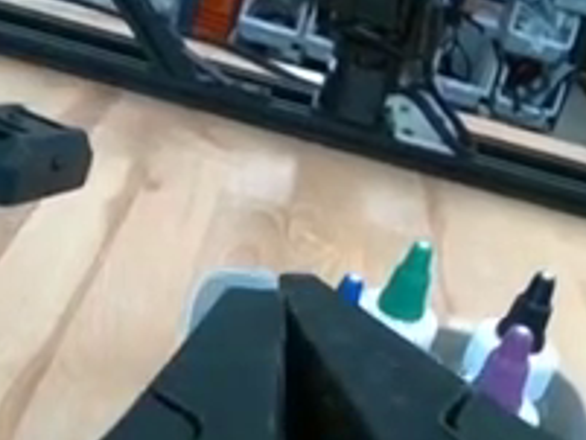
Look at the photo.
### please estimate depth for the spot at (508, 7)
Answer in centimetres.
Approximately 215.5cm

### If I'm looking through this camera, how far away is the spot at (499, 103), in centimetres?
Approximately 224.8cm

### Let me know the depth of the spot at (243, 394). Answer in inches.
Approximately 3.0in

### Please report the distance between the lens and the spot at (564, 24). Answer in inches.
Approximately 84.9in

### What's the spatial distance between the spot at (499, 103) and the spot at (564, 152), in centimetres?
Approximately 146.9cm

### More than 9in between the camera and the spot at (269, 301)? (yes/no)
No

